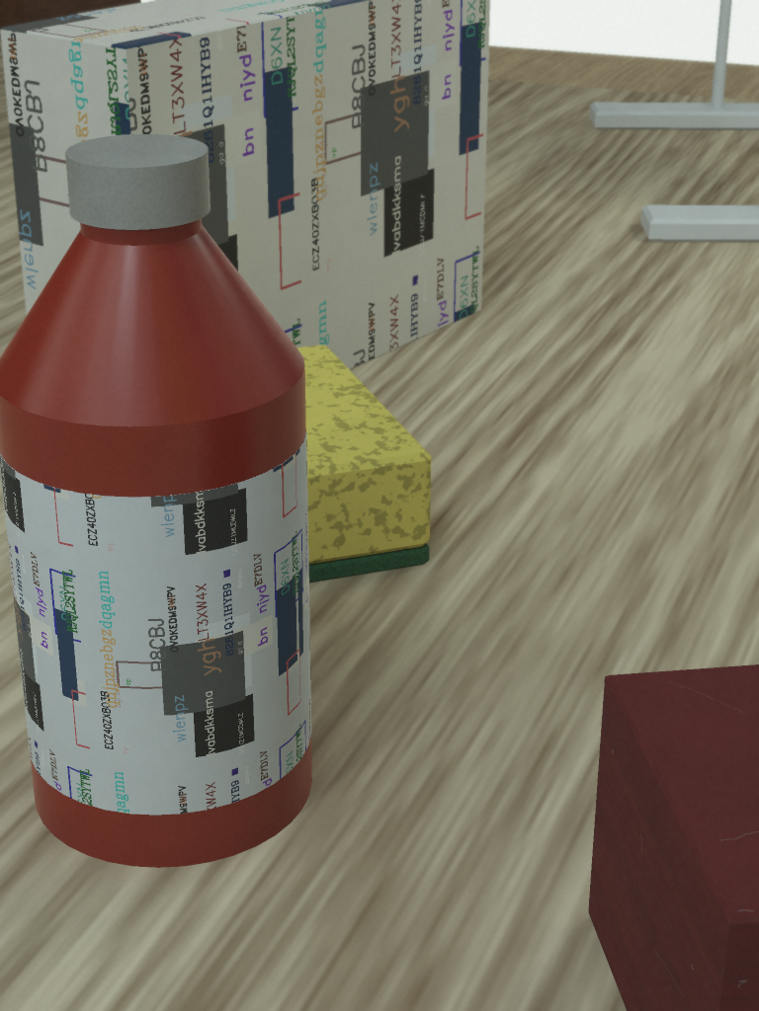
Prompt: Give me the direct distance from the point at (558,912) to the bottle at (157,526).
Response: ~0.126 metres.

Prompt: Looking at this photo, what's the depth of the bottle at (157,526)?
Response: ~0.357 metres.

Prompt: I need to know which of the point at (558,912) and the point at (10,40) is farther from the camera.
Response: The point at (10,40).

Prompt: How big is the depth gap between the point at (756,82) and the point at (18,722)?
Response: ~4.069 metres.

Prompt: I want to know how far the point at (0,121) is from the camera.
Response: ~1.099 metres.

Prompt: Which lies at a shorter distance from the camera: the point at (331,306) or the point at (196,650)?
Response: The point at (196,650).

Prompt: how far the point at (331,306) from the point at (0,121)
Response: ~0.517 metres.

